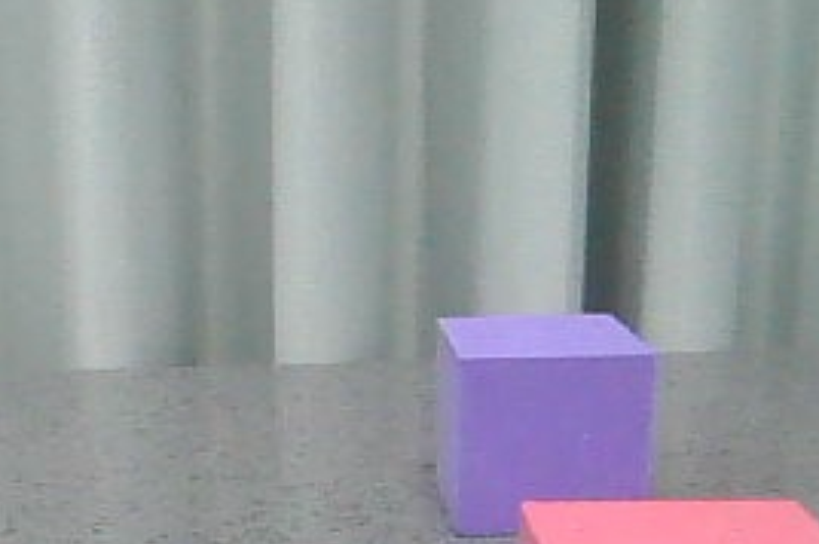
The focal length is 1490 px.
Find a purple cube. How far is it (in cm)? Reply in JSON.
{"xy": [542, 395], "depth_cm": 47.3}
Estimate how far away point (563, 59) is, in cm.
67.8
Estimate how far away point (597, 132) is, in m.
0.707
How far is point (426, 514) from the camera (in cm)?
50.6
